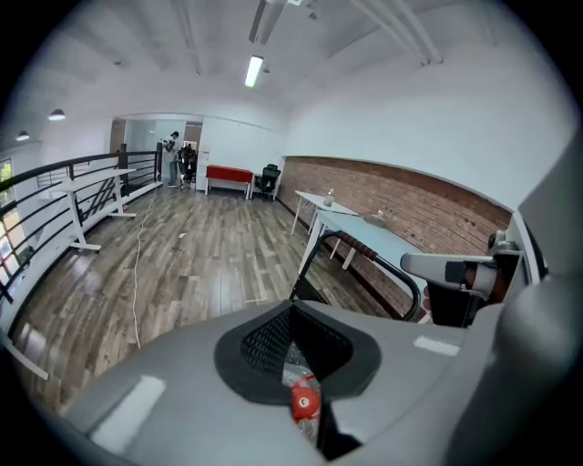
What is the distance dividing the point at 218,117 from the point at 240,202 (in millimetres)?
2442

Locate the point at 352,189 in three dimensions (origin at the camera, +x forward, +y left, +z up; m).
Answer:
(1.726, -0.835, 0.592)

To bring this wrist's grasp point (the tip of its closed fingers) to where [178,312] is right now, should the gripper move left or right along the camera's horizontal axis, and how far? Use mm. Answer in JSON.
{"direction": "left", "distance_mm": 797}

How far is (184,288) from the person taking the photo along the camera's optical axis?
35.16 inches

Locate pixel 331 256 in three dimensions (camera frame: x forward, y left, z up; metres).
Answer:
(1.871, -0.570, -0.329)

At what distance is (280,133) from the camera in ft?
11.570

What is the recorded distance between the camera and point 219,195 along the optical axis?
322.9 centimetres

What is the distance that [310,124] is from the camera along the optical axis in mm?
2476

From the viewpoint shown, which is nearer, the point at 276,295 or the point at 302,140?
the point at 276,295

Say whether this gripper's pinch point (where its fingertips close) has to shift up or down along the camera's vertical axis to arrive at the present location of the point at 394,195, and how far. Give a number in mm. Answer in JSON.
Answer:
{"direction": "up", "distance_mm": 450}

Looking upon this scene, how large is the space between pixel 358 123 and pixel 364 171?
2.289 feet

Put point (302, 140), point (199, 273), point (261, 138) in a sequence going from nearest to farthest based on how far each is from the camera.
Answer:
point (199, 273) < point (302, 140) < point (261, 138)

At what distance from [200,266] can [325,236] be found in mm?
1204

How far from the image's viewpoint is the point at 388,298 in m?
1.183

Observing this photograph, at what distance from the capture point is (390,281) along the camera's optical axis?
47.24 inches

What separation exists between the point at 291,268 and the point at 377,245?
97.0 cm

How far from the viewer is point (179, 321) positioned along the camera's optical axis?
2.194 ft

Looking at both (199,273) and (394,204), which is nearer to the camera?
(199,273)

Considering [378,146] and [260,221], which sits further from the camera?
[260,221]

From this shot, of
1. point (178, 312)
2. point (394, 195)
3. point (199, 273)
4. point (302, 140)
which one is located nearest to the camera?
point (178, 312)

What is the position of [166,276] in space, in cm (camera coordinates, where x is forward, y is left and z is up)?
(91.5, 108.2, -37.7)

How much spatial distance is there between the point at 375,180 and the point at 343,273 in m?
1.207

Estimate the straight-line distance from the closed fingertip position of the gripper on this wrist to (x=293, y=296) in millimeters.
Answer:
715

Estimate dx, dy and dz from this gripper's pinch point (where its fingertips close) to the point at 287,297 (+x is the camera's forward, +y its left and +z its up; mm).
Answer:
(1034, 38, -517)

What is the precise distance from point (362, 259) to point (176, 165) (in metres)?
4.741

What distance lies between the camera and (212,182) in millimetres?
3419

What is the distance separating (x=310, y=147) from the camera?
8.099 ft
